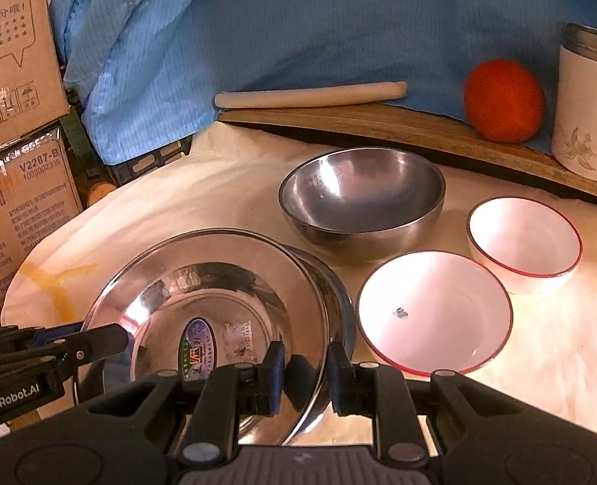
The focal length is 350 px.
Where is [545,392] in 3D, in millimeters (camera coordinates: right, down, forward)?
(142, 83, 149)

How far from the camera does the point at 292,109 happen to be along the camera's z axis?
0.380 metres

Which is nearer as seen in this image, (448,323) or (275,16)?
(448,323)

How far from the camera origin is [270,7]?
0.335 metres

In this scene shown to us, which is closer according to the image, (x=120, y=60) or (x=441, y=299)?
(x=441, y=299)

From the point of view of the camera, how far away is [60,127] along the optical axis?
0.335 m

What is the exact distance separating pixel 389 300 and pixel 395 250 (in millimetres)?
37

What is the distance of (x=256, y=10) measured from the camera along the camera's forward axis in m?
0.341

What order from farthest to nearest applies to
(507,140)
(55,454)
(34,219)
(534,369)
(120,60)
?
(34,219), (120,60), (507,140), (534,369), (55,454)

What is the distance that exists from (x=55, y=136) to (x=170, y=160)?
0.574 ft

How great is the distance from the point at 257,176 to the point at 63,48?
28.8 cm

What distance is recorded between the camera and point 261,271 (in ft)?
0.575

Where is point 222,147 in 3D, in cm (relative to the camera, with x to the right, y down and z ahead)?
(-10.4, -13.1, 45.9)

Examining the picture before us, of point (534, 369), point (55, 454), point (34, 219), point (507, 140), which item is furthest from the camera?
point (34, 219)

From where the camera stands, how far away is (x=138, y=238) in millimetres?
343

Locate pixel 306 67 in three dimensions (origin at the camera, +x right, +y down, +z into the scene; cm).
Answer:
(0.8, -20.8, 37.8)

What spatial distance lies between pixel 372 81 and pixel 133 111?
28.7 cm

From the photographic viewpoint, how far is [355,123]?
0.319m

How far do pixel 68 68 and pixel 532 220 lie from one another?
0.454 meters

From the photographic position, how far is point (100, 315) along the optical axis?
0.175m

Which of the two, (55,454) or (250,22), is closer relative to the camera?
(55,454)

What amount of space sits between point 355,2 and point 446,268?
11.26 inches

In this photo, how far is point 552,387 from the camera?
0.490ft
